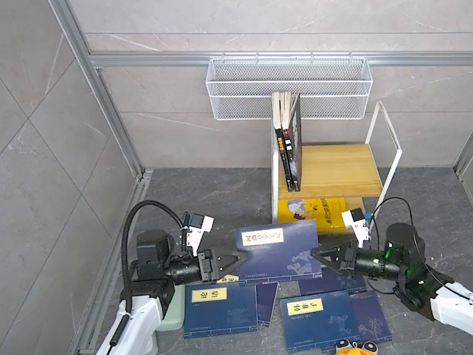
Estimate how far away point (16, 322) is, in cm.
71.3
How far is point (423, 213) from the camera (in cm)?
111.4
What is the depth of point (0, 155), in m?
0.669
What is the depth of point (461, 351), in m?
0.838
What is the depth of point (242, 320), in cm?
86.3
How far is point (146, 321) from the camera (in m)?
0.551
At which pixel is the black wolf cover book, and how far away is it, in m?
(297, 168), 0.834 m
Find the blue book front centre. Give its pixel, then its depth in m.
(315, 325), 0.866 m
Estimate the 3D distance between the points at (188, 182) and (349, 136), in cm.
58.8
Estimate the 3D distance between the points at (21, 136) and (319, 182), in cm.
69.5
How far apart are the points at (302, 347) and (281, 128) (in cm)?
52.8
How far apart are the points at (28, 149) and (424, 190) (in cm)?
114.6
